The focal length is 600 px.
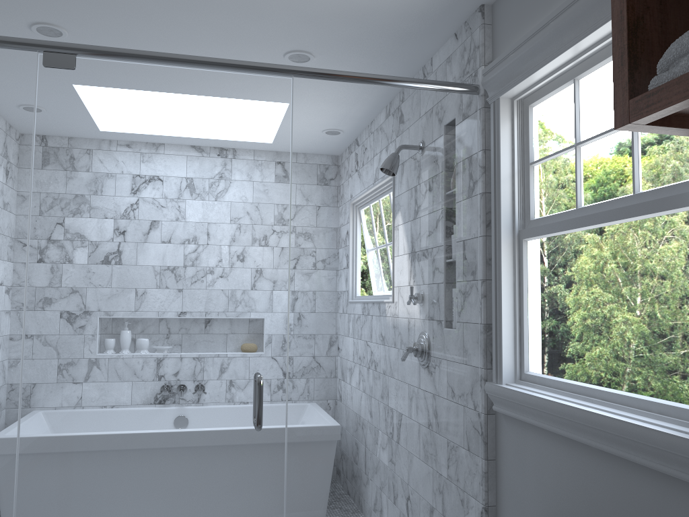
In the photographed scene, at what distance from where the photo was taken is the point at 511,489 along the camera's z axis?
2034mm

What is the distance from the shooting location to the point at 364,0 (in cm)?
225

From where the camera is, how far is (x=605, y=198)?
43.0ft

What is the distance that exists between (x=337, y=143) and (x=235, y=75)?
1.54m

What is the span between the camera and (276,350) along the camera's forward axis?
616 centimetres

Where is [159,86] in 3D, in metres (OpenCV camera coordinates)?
(-1.93, -1.80, 6.24)

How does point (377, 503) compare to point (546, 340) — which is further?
point (546, 340)

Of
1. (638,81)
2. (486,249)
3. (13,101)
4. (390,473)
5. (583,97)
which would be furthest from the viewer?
(583,97)

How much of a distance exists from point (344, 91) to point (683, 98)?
239 inches

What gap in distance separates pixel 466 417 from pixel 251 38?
3354mm

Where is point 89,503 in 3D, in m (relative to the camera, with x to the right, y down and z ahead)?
(-1.92, 1.85, 4.50)

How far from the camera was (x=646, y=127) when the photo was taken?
102cm

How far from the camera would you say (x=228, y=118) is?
712 centimetres

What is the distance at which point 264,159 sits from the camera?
721 cm

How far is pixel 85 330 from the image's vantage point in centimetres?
577

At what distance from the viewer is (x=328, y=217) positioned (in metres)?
7.13

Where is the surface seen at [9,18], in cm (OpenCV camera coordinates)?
(-137, -98, 243)

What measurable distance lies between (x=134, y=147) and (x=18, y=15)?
4.58m

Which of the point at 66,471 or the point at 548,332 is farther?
the point at 548,332

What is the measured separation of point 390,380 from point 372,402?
31 cm

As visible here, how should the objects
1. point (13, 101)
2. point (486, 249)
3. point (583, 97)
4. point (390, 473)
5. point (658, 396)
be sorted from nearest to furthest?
point (486, 249) → point (390, 473) → point (13, 101) → point (658, 396) → point (583, 97)

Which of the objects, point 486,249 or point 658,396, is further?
point 658,396

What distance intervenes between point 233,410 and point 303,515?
4.09 ft
